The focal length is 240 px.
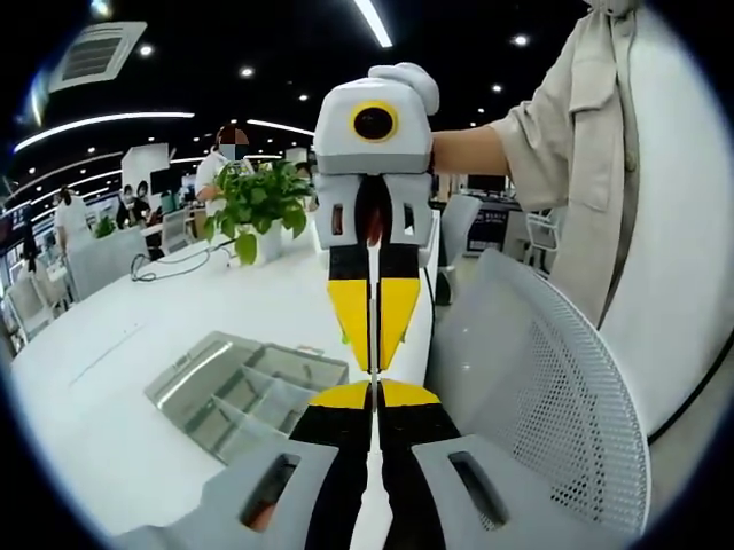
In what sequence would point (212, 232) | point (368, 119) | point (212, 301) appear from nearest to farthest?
1. point (368, 119)
2. point (212, 301)
3. point (212, 232)

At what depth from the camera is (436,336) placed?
347 mm

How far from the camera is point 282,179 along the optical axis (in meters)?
0.63

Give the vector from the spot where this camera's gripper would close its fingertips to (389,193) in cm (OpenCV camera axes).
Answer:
(0.7, -11.2, 3.7)

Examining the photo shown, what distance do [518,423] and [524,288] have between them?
0.13 m

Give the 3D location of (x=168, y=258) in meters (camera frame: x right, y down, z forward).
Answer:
(-0.930, -0.070, 0.803)

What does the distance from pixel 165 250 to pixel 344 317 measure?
119.85 inches

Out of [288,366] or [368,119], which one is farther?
[288,366]

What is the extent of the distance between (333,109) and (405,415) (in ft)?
0.49

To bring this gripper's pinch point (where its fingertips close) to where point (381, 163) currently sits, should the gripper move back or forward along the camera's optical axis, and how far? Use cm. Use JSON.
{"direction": "forward", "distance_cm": 2.9}

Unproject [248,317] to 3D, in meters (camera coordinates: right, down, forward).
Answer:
(-0.233, 0.083, 0.405)

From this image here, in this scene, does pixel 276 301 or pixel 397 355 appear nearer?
pixel 397 355

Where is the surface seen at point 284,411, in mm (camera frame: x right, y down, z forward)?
(-98, 154, 224)

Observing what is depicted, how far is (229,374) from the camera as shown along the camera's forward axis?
9.29 inches

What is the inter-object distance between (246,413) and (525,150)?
0.45 metres

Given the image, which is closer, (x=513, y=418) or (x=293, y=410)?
(x=513, y=418)

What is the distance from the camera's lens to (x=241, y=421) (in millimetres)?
179

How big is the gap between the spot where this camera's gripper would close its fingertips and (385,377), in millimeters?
179

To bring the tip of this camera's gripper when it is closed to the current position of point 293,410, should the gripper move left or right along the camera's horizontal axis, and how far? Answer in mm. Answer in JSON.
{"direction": "left", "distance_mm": 92}

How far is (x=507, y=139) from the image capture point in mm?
225

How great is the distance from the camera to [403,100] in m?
0.11

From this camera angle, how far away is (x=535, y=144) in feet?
0.68

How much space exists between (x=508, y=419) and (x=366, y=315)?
154 mm

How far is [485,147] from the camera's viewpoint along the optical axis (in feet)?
0.78

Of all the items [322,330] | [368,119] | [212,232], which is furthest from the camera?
[212,232]

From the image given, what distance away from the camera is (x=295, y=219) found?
0.67 metres

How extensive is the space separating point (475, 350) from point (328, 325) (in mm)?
236
